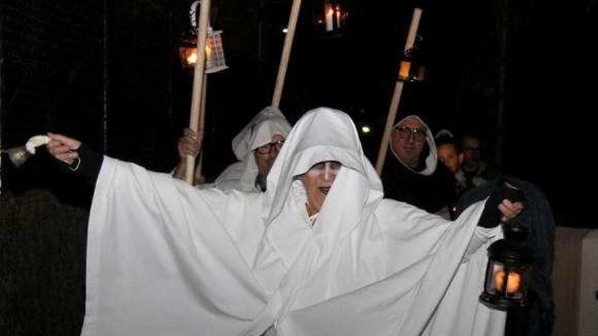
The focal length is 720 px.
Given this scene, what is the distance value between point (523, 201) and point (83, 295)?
3.89 meters

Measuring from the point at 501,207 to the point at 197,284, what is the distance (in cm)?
169

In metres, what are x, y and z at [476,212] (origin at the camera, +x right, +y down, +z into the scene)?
(0.92, 0.23, 3.75)

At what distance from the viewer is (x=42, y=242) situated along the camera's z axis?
5.23m

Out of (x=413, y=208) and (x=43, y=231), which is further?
(x=43, y=231)

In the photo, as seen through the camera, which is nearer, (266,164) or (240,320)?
(240,320)

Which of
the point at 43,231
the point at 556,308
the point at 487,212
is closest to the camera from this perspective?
the point at 487,212

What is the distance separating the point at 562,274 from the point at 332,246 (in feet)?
11.2

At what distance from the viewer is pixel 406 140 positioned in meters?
6.38

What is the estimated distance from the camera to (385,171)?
20.2ft

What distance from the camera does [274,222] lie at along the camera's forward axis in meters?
4.09

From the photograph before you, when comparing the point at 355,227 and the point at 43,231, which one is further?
the point at 43,231

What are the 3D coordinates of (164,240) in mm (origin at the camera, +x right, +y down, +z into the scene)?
(-736, 399, 3955)

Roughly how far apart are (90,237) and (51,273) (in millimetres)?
1747

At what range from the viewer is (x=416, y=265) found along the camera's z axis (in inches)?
156

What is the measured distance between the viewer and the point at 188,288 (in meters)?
4.01

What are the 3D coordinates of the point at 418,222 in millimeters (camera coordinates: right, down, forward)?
(680, 310, 4109)

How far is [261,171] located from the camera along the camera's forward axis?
5.71 meters

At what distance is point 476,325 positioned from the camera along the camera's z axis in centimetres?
412

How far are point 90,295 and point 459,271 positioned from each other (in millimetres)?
2054

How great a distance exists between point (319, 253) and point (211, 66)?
198 centimetres

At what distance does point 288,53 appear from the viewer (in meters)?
5.28

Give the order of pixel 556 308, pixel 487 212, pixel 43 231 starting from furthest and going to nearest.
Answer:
pixel 556 308, pixel 43 231, pixel 487 212
